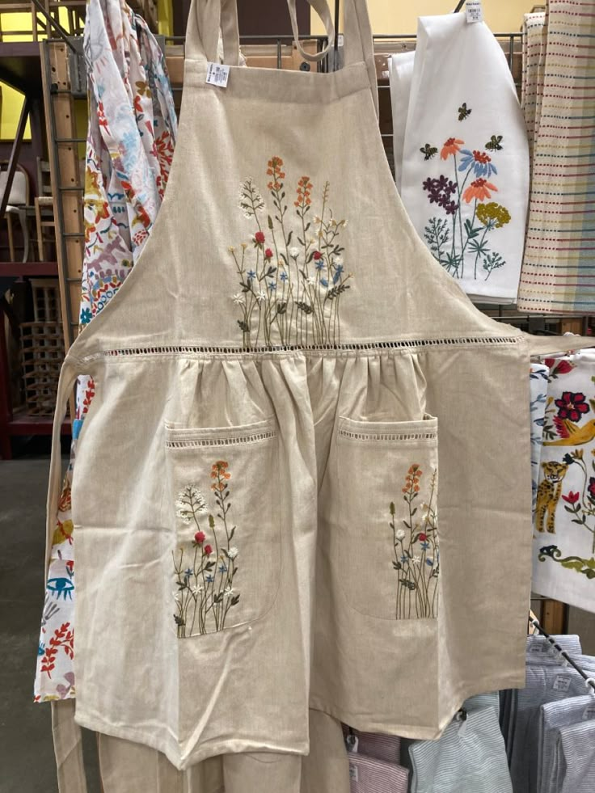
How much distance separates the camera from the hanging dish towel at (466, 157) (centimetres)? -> around 92.6 centimetres
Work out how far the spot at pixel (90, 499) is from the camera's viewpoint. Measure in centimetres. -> around 87.5 centimetres
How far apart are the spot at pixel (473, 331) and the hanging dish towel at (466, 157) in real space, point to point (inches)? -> around 8.7 inches
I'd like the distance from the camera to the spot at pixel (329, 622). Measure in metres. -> around 0.936 metres
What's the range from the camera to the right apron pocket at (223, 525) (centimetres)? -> around 85.1 centimetres
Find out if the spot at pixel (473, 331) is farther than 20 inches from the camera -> yes
